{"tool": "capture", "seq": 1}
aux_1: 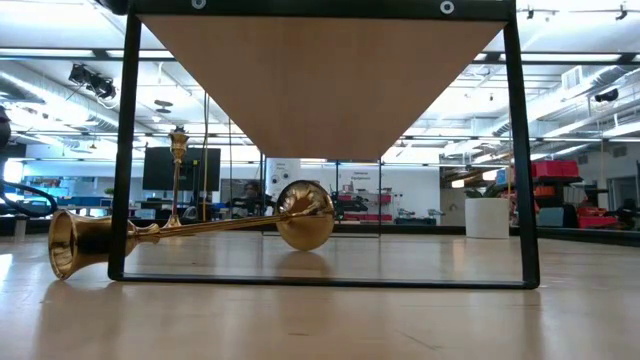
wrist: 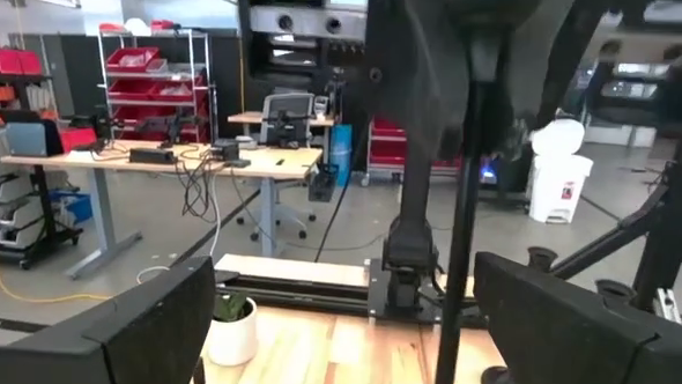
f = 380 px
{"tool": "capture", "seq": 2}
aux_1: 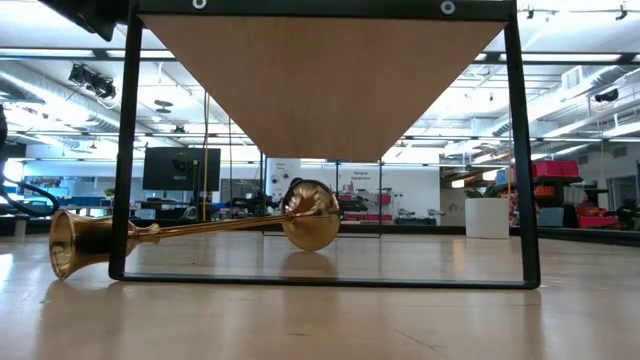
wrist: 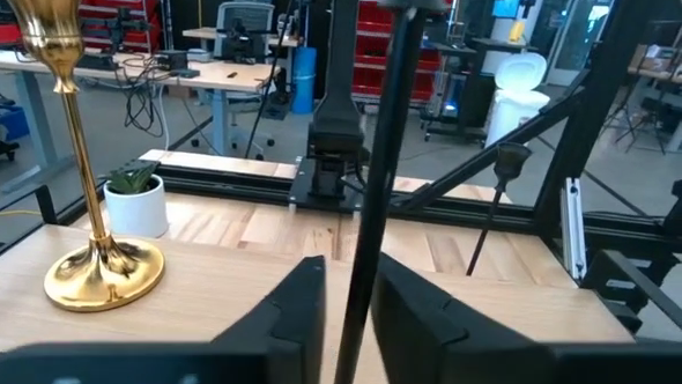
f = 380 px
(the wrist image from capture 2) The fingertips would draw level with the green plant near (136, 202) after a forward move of 14.2 inches.
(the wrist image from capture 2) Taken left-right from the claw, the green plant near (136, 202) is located 9.6 inches to the left.
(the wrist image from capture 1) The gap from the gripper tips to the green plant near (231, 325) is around 17.7 inches.
